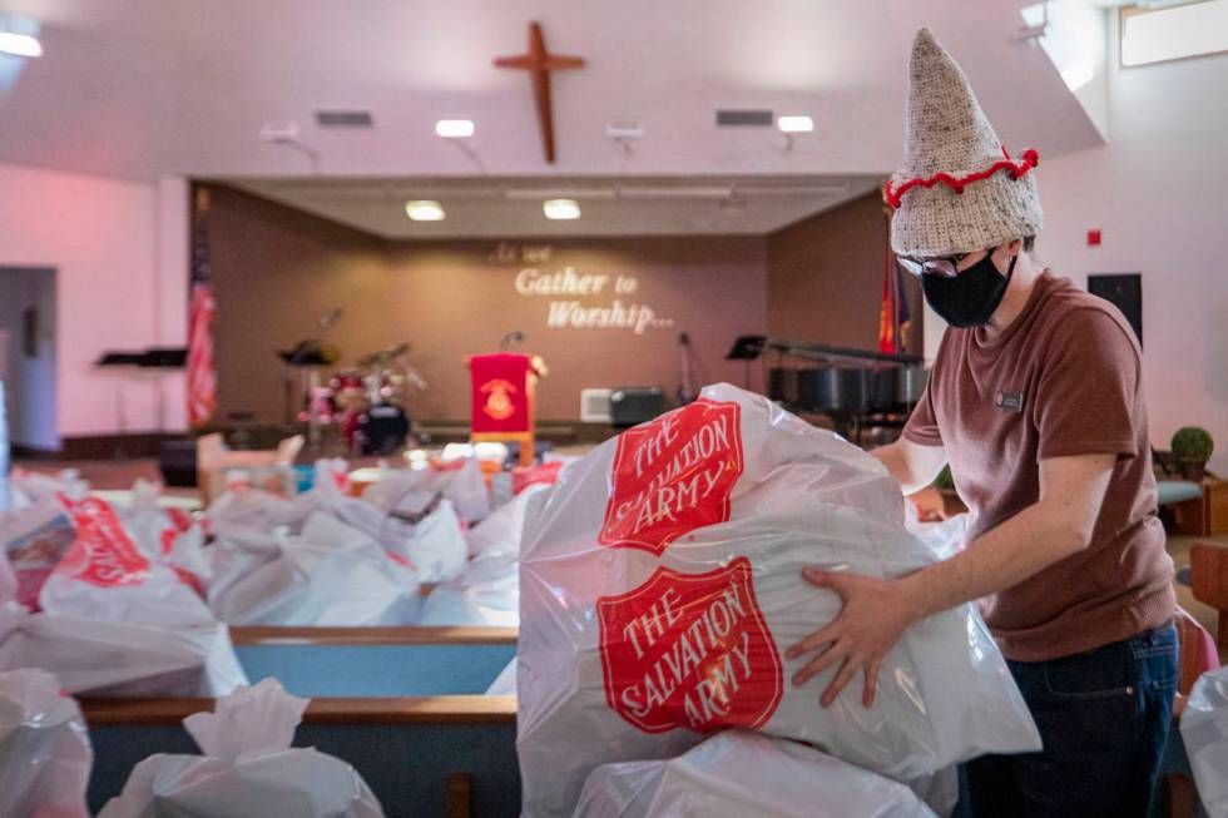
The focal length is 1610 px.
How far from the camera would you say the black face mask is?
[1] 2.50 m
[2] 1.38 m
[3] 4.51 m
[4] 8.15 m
[1]
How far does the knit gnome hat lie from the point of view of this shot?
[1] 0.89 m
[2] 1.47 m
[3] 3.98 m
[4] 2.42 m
[4]
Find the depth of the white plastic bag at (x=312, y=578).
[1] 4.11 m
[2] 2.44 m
[1]
